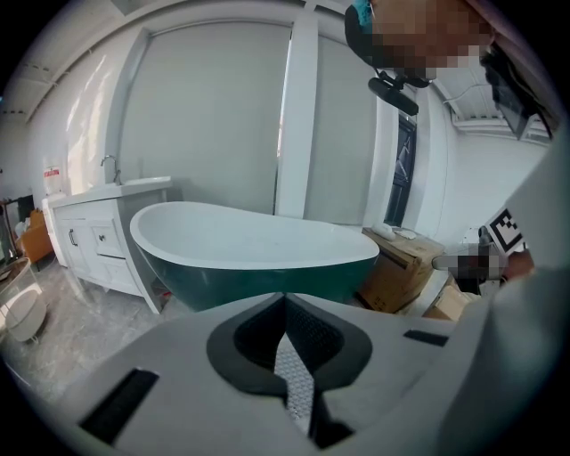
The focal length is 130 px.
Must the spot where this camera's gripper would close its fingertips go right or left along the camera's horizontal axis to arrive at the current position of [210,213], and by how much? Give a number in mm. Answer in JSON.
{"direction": "left", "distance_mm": 484}

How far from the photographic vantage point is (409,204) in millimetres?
1494

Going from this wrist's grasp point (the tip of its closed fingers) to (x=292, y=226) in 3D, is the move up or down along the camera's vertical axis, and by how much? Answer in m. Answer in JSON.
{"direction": "up", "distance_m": 0.065}

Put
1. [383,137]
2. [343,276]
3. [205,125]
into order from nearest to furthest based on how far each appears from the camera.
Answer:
[343,276] → [205,125] → [383,137]

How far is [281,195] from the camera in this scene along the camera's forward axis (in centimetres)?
98.8

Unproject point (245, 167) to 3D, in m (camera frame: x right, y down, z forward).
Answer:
(-0.301, -0.471, 0.978)

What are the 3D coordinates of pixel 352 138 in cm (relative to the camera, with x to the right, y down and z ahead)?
(64.7, -85.5, 106.6)

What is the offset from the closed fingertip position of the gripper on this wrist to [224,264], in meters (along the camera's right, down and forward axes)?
(-0.157, 0.039, 0.208)

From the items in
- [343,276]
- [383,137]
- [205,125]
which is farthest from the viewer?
[383,137]

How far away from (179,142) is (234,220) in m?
0.789

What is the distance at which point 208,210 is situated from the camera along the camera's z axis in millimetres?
805

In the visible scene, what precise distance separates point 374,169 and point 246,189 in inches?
50.80

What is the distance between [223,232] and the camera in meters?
0.846

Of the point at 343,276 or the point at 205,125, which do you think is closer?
the point at 343,276

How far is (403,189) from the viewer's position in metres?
1.539

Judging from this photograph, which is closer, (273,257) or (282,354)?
(282,354)

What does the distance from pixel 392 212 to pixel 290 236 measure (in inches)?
68.84

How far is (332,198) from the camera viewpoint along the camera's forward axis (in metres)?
1.244

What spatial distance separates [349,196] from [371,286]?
2.856ft

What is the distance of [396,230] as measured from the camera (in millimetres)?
982

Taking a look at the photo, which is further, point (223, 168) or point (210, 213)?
point (223, 168)

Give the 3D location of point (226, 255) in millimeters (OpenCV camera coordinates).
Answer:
(-379, 178, 843)

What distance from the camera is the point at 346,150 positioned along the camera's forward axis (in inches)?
43.35

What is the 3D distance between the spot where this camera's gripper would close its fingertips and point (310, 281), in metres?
0.367

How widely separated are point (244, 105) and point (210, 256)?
112.7 centimetres

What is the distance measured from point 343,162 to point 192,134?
4.282 feet

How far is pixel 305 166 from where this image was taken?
0.951 meters
